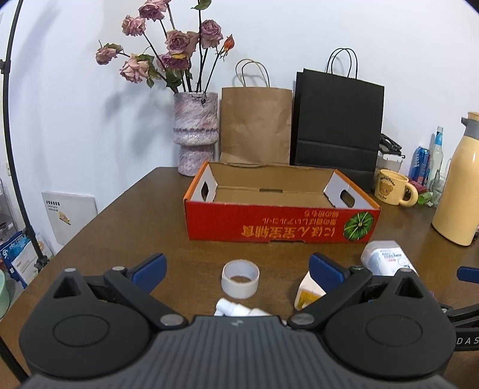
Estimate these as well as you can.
<question>is the tape roll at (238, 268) less than 8 centimetres across
Yes or no?</question>
<answer>Yes</answer>
<question>what move in the camera's directions, left/right, up/down and forward/back, gets the tape roll at (238, 268) to where the box at (215, 208) is? Measure in centimetres. Positive means left and up and forward.</question>
<answer>(+3.4, +7.5, +4.9)</answer>
